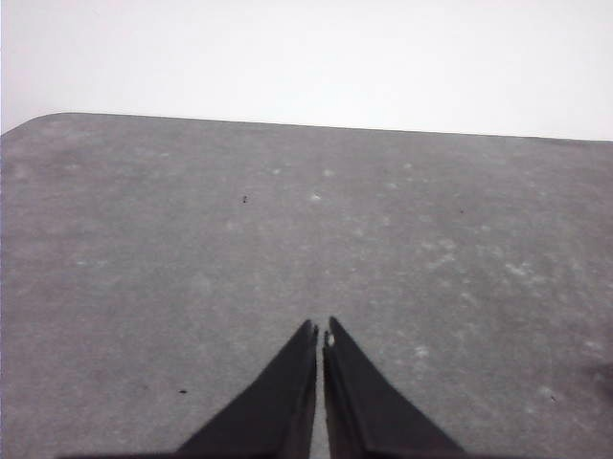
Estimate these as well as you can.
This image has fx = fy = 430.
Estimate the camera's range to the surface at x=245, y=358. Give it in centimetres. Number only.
27.8

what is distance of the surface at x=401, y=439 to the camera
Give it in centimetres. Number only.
7.1

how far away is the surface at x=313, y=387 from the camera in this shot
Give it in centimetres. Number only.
10.5

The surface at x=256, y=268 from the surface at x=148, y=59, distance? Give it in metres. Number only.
0.459

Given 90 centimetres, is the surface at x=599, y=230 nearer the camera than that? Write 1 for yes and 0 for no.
1

